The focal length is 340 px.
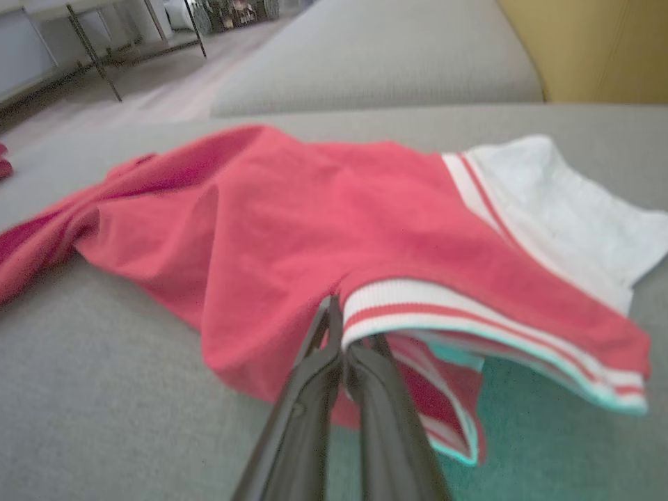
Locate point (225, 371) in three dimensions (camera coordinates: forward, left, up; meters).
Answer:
(0.133, 0.043, -0.048)

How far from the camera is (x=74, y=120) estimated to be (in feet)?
5.94

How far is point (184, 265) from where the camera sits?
0.610 ft

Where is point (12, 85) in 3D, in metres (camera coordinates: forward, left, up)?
(1.896, 1.760, 0.903)

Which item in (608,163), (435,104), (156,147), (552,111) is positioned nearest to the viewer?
(608,163)

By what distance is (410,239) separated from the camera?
0.540 feet

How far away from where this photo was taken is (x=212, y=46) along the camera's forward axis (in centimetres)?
260.6

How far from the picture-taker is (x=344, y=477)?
0.13 meters

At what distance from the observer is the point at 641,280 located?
167 millimetres

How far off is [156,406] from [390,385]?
14.4cm

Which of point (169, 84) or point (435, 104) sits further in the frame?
point (169, 84)

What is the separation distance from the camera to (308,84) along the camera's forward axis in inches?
22.60

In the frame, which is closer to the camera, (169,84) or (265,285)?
(265,285)

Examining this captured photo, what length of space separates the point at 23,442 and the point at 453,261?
0.760 ft

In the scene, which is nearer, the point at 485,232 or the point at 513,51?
the point at 485,232

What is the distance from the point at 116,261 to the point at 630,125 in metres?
0.40

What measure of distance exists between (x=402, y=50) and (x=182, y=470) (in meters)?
0.63

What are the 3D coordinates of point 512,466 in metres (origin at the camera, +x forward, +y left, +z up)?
(0.122, -0.069, -0.083)

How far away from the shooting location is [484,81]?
0.51m

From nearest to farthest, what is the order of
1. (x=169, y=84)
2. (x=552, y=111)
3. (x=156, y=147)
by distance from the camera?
(x=552, y=111)
(x=156, y=147)
(x=169, y=84)

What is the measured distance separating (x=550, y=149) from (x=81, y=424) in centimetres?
31.4

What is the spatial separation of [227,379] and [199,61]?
2.65 m

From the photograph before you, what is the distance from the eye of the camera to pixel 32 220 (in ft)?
0.79
